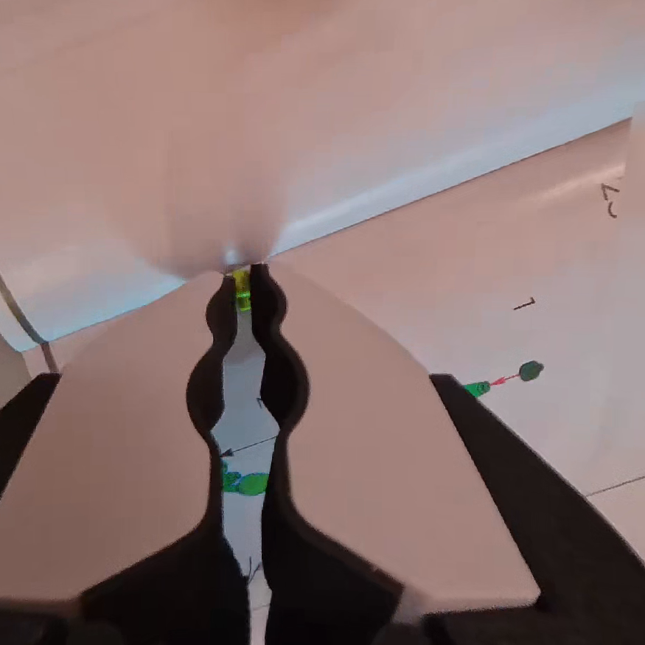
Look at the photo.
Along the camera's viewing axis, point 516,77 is 134 millimeters out.
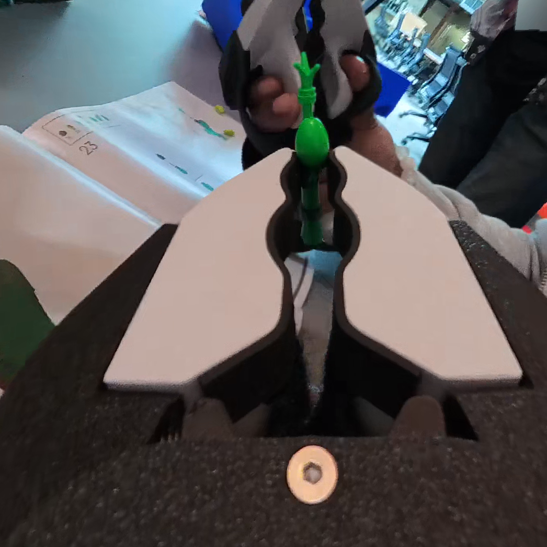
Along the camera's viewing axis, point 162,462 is 59 millimeters out.
